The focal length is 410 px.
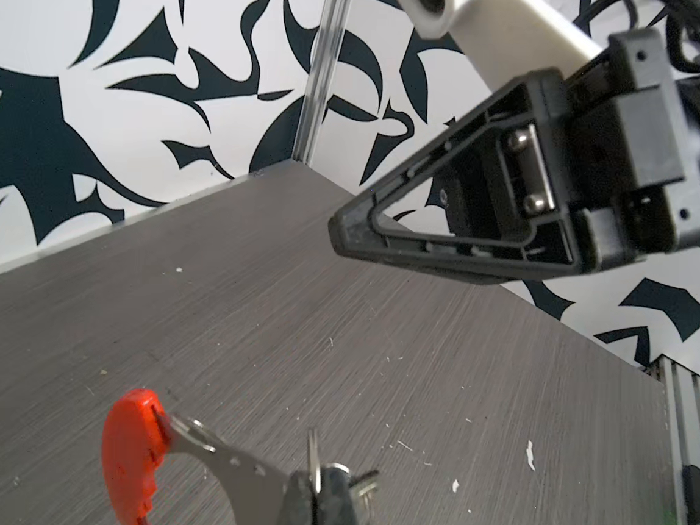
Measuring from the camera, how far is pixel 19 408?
1.068ft

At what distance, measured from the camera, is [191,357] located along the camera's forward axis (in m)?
0.420

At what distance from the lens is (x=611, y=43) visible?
0.135m

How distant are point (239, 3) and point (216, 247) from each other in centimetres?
32.8

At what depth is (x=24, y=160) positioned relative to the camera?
42.0cm

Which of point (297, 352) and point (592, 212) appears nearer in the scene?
point (592, 212)

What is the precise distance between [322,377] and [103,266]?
11.54 inches

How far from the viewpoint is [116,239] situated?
1.670ft

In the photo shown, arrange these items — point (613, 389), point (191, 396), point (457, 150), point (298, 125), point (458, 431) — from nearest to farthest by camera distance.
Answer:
1. point (457, 150)
2. point (191, 396)
3. point (458, 431)
4. point (613, 389)
5. point (298, 125)

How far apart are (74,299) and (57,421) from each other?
0.458ft

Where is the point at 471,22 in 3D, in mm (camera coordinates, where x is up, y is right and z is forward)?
(96, 51, 181)

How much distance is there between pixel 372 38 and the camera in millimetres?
739

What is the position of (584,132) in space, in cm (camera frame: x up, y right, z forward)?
(4.0, 7.6, 14.2)

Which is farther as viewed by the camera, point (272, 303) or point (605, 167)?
point (272, 303)

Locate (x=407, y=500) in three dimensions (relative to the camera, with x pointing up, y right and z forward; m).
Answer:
(-0.207, 0.052, 0.387)

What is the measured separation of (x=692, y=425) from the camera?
0.600 metres

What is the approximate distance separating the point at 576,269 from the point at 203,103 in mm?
595

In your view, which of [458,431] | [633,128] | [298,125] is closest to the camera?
[633,128]

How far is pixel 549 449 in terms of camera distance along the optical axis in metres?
0.488

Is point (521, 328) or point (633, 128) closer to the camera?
point (633, 128)

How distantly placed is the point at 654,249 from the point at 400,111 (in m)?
0.679

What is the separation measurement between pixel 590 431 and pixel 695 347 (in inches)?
11.46

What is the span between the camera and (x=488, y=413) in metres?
0.500
